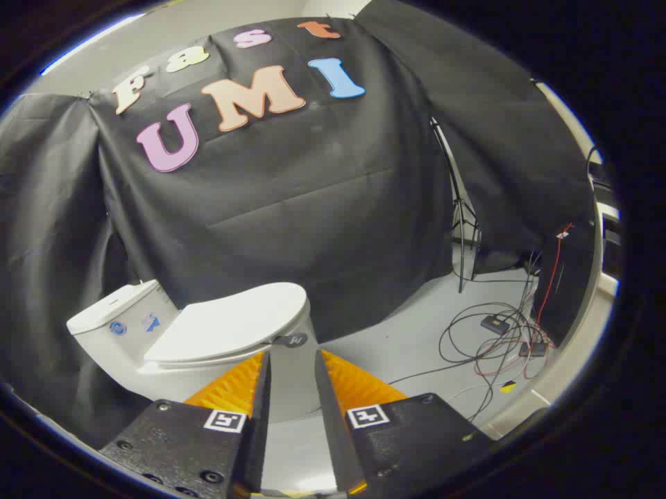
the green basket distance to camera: Not in frame
the tank camera depth: 30.9 cm
black cloth wall position in the image: (288, 208)
